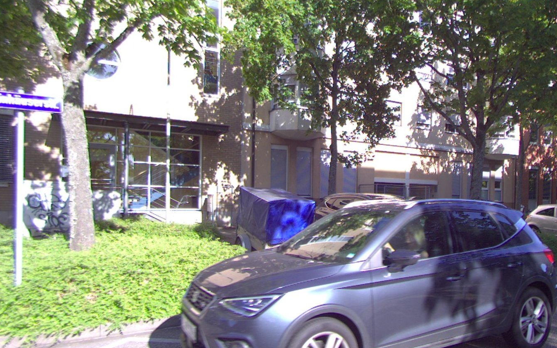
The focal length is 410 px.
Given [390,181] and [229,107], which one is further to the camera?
[390,181]

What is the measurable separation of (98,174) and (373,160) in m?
14.1

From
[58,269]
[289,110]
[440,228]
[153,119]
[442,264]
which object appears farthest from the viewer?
[289,110]

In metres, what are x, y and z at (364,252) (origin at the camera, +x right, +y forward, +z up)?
(0.80, 3.65, -0.69)

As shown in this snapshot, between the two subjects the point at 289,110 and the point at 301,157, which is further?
the point at 301,157

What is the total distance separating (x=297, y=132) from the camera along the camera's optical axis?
1913cm

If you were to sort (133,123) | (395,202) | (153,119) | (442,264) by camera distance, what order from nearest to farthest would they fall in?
(442,264), (395,202), (153,119), (133,123)

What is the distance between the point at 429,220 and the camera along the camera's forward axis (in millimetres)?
3898

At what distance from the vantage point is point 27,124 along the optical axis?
50.8 ft

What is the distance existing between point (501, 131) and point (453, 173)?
404cm

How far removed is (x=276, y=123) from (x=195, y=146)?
3.70 m

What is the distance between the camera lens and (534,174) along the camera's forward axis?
28498 millimetres

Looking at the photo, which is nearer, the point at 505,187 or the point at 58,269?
the point at 58,269

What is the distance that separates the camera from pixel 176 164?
20480mm

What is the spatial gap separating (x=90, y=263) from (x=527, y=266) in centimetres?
527

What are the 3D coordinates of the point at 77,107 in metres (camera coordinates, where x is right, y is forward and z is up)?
(-3.31, 7.16, 1.04)

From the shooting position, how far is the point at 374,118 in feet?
51.9

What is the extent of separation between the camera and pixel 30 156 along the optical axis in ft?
50.8

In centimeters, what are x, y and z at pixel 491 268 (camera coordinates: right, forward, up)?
(201, 362, -86)

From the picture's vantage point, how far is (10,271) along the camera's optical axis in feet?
17.6

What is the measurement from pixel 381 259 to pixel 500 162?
90.3 feet

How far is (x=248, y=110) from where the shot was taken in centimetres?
1904

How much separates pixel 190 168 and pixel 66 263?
515 inches
